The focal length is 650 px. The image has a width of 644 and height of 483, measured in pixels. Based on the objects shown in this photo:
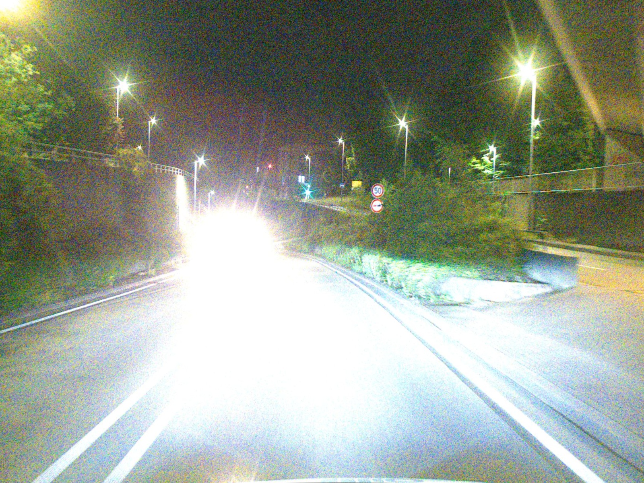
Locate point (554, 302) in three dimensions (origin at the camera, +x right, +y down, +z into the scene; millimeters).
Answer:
(4122, 1028, 11419)

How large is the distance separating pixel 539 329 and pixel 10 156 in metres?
11.1

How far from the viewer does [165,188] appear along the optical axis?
3559cm

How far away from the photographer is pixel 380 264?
83.2 ft

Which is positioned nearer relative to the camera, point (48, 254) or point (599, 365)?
point (599, 365)

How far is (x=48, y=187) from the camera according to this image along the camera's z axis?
16212 millimetres

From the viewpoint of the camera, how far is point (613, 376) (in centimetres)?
635

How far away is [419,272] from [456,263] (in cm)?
188

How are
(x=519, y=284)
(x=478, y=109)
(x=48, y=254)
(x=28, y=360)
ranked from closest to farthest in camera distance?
(x=28, y=360), (x=519, y=284), (x=48, y=254), (x=478, y=109)

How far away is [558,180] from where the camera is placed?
130ft

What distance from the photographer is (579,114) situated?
1675 inches

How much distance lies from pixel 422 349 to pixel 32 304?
26.8 ft

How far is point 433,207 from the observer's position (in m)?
19.1

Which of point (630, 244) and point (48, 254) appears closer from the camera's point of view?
point (48, 254)

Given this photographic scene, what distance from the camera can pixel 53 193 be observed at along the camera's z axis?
16.4 meters

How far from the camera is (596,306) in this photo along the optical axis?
10.2 m

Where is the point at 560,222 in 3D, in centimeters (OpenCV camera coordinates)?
(1134, -86, 3061)

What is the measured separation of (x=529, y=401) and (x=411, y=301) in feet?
27.8

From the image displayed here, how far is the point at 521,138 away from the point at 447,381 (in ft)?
175

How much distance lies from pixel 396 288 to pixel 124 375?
442 inches

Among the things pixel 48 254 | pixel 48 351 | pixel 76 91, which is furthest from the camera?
pixel 76 91

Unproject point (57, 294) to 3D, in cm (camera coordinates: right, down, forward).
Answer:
(-575, 110, 1431)

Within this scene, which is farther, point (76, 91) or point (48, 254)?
point (76, 91)
